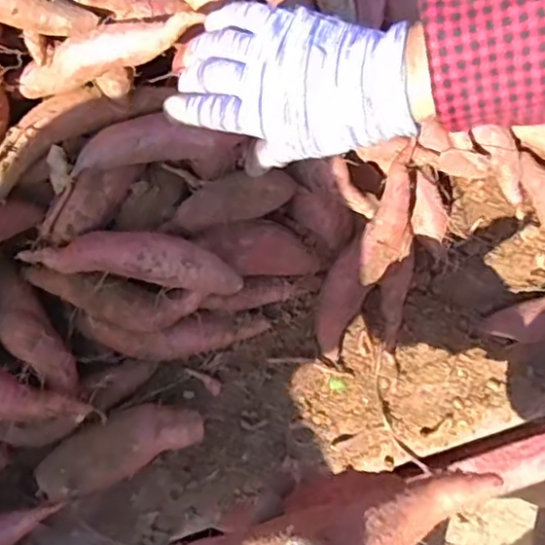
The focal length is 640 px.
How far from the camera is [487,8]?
1.039 ft

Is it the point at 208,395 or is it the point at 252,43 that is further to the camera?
the point at 208,395

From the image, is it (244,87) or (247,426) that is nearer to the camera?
(244,87)

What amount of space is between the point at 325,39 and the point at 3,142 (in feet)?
1.000

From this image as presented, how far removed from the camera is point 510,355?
2.053 feet

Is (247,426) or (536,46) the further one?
(247,426)

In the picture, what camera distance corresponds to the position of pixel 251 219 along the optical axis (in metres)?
0.572

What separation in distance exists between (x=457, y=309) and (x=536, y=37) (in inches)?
13.99

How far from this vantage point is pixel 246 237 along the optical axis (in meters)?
0.575

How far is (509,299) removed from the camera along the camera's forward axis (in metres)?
0.629

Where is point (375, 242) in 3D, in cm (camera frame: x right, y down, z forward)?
(8.9, -2.8, 56.2)

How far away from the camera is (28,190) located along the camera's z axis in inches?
22.59

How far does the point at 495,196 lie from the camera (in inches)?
25.24

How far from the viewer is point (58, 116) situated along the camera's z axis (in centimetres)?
51.9

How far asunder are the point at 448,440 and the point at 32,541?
1.290 feet

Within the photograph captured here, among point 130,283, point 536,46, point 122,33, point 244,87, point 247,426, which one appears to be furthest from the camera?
point 247,426

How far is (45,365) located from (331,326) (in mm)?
254

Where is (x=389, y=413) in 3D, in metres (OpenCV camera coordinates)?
(0.108, 0.128, 0.617)

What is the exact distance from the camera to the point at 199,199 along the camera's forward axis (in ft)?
1.822

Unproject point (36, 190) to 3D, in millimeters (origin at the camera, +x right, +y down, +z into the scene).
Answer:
(-216, -77, 576)

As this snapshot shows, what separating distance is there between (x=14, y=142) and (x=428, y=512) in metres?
0.416

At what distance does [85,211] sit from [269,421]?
0.845 feet

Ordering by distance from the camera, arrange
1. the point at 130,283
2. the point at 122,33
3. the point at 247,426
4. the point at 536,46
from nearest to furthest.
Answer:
the point at 536,46 → the point at 122,33 → the point at 130,283 → the point at 247,426
